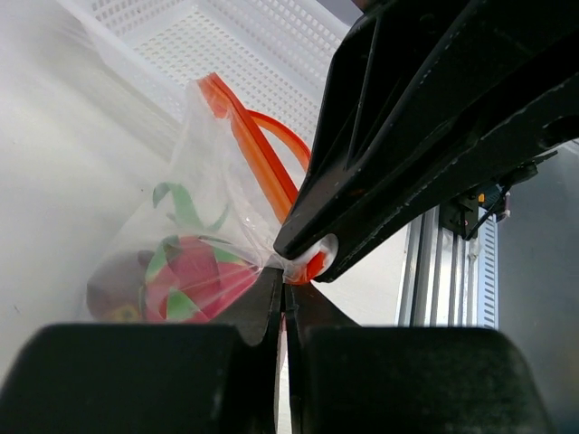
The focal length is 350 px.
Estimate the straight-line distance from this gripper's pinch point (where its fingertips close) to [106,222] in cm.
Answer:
29.5

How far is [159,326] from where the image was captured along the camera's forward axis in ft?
0.109

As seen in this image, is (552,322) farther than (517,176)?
Yes

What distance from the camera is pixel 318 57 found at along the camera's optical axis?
501 mm

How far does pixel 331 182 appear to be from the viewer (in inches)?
4.28

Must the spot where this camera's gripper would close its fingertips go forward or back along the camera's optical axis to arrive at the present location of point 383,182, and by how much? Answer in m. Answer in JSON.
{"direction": "back", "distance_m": 0.055}

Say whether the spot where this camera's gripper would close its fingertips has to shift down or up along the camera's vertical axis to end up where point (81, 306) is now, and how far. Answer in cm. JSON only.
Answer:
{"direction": "down", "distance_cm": 6.4}

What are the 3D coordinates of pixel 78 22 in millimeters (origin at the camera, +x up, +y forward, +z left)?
(255, 449, 274)

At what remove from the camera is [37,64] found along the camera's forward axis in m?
0.409

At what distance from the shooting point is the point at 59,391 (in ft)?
0.096

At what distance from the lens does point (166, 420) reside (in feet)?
0.092

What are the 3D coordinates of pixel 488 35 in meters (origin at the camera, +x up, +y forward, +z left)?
(0.037, 0.070, -0.040)

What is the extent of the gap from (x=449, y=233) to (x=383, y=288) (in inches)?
6.46

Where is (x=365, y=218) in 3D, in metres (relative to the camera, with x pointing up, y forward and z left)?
(0.001, 0.103, -0.022)

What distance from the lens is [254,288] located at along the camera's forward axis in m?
0.105

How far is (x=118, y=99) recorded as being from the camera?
0.428 metres

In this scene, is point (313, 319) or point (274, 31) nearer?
point (313, 319)

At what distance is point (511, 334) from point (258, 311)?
1.844ft

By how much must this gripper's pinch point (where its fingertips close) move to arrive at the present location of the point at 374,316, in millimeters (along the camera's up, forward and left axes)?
(-103, 296, -107)

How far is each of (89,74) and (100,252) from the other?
0.751 ft

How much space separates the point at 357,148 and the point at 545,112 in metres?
0.046

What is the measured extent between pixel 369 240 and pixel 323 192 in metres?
0.020

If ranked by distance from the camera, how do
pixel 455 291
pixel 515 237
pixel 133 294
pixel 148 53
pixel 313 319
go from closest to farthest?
pixel 313 319
pixel 133 294
pixel 148 53
pixel 455 291
pixel 515 237

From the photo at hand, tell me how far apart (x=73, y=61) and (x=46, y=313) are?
301 mm

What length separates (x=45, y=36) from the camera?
42.6cm

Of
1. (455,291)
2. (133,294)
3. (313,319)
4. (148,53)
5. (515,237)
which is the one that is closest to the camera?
(313,319)

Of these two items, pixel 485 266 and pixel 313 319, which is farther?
pixel 485 266
